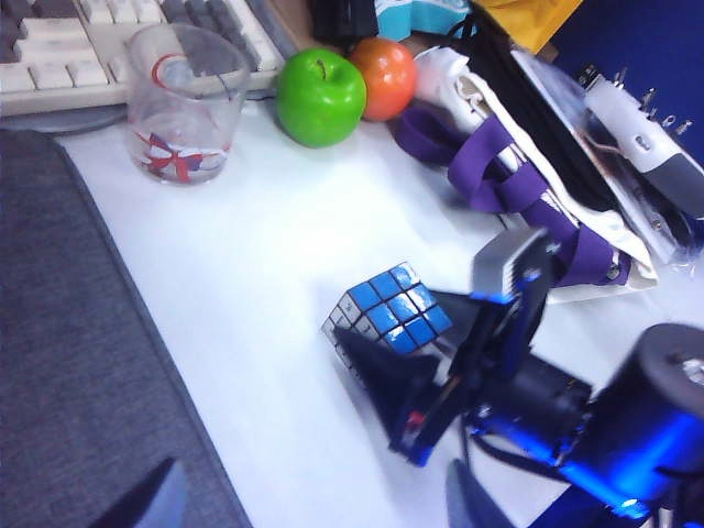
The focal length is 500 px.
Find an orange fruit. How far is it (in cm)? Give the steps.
Pixel: (384, 77)
Edges: (376, 38), (396, 115)
Size in the image = √((396 − 376)² + (115 − 38)²) = 80 px
True size ≈ 7.3 cm
Distance = focal length × true size ÷ size in the image = 500 × 7.3 ÷ 80 = 45.6 cm
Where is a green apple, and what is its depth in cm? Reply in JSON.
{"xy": [320, 98], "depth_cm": 42.0}
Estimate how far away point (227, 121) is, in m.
0.35
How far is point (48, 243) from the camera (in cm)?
30.3
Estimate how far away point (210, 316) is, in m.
0.34
